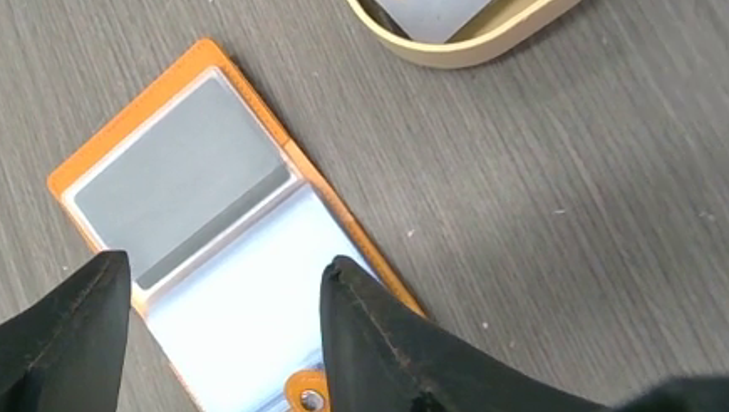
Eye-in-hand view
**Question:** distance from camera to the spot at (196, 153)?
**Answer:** Approximately 0.30 meters.

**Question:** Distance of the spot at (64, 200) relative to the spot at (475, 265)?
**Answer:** It comes to 0.18 meters.

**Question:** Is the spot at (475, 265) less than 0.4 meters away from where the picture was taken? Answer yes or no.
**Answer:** yes

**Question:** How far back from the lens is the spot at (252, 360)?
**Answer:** It's roughly 0.30 meters from the lens.

